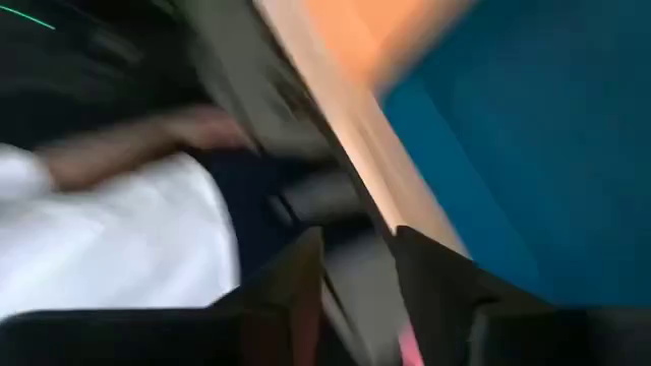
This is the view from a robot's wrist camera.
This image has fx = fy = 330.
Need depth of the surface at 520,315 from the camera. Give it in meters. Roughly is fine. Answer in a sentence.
In camera coordinates, the surface at 520,315 has a depth of 0.05 m.

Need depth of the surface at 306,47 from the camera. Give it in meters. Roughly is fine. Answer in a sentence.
In camera coordinates, the surface at 306,47 has a depth of 0.43 m.

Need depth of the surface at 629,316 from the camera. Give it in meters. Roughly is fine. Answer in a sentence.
In camera coordinates, the surface at 629,316 has a depth of 0.03 m.

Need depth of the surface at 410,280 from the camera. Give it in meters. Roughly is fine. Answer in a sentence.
In camera coordinates, the surface at 410,280 has a depth of 0.09 m.

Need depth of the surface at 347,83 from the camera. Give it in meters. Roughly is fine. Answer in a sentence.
In camera coordinates, the surface at 347,83 has a depth of 0.40 m.

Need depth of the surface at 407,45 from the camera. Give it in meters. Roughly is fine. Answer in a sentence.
In camera coordinates, the surface at 407,45 has a depth of 0.32 m.

